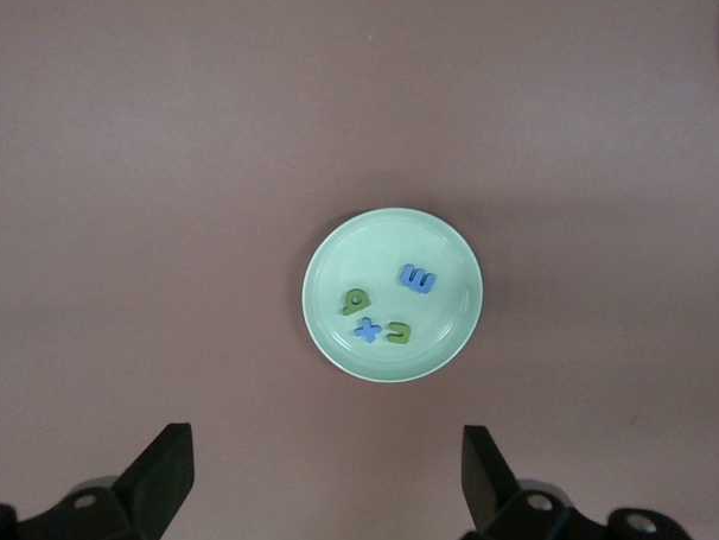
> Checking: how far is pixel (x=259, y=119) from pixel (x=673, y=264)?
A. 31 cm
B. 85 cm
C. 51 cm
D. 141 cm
C.
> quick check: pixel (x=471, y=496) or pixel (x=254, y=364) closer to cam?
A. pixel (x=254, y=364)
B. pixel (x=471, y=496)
B.
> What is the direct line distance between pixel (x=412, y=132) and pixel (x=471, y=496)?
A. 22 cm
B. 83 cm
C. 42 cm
C.
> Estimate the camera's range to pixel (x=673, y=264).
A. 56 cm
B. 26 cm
A.
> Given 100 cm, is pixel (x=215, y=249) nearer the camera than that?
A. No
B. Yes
B.
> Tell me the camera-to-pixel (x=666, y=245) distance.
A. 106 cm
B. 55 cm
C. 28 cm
B.
